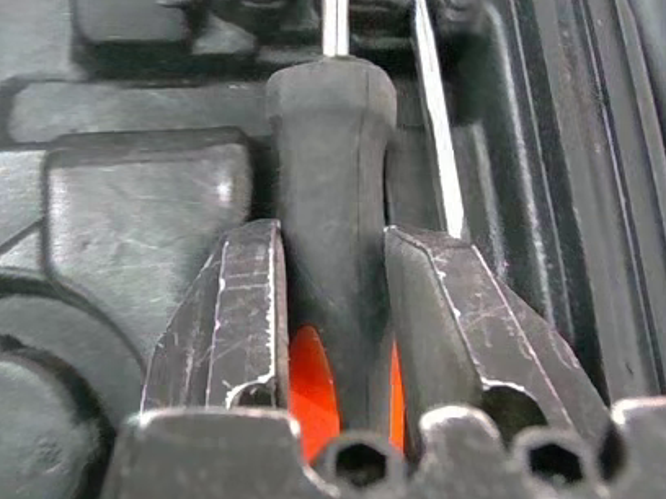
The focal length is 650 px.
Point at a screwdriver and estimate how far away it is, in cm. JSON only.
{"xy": [332, 105], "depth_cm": 10.5}
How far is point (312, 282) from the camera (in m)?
0.102
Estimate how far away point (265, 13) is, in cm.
12.3
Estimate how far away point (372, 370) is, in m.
0.098
